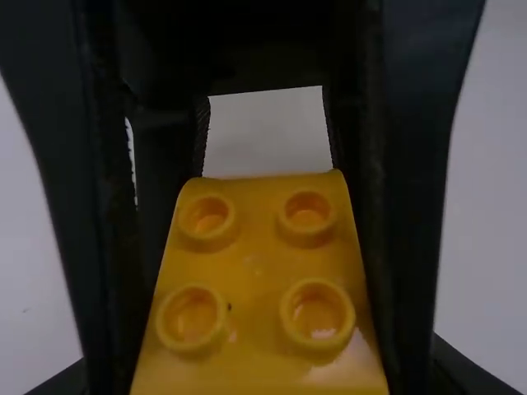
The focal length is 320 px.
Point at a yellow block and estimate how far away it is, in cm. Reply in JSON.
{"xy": [260, 312], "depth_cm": 4.7}
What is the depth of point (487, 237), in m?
0.123
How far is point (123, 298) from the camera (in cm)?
4.6
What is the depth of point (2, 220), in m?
0.135
